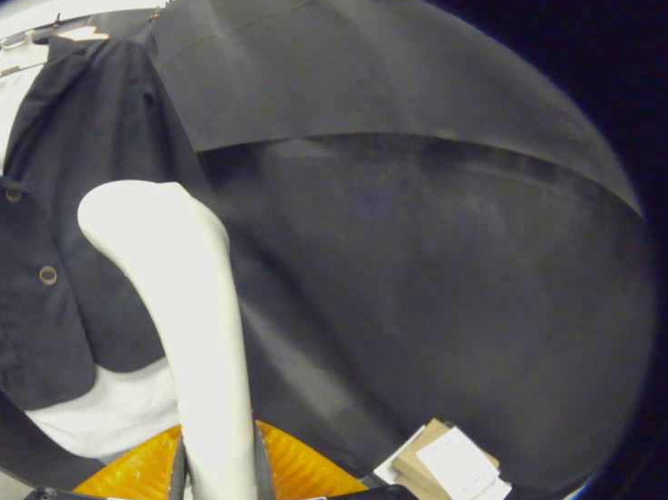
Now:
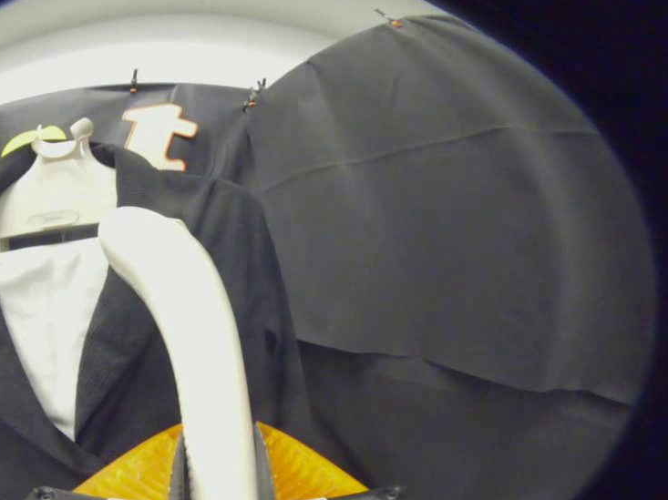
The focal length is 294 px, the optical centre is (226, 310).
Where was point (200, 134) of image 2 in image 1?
[112, 38]
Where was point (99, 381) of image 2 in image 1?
[27, 130]
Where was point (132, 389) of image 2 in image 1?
[48, 135]
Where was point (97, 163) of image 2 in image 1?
[36, 45]
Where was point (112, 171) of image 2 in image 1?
[46, 46]
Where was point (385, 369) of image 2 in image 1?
[275, 158]
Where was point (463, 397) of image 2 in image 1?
[349, 161]
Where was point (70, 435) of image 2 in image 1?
[1, 176]
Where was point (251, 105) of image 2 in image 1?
[156, 16]
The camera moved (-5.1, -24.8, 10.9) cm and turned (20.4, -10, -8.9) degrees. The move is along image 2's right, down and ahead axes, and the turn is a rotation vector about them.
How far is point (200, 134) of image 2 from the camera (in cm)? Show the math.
Same point in image 1: (112, 38)
Lens distortion: too large to triangulate
Depth by eye ~ 73.9 cm
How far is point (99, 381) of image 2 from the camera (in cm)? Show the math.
Same point in image 1: (27, 130)
Lens distortion: too large to triangulate
Depth by eye ~ 22.4 cm
